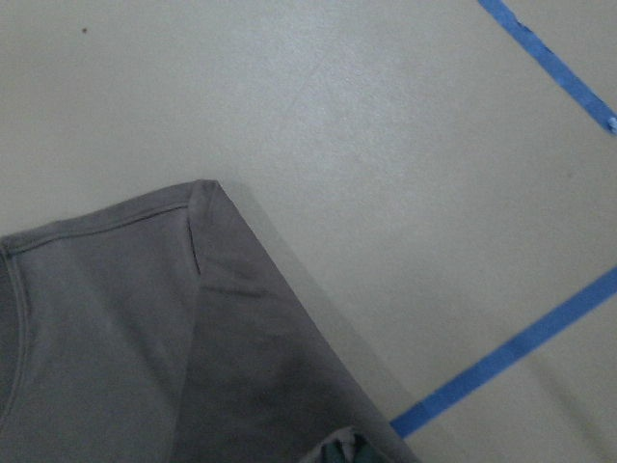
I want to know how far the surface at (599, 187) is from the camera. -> 22.6 centimetres
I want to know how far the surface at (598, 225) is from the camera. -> 22.2 centimetres
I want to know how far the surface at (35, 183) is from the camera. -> 29.5 centimetres
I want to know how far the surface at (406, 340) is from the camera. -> 22.8 centimetres
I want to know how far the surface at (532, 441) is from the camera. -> 20.7 centimetres
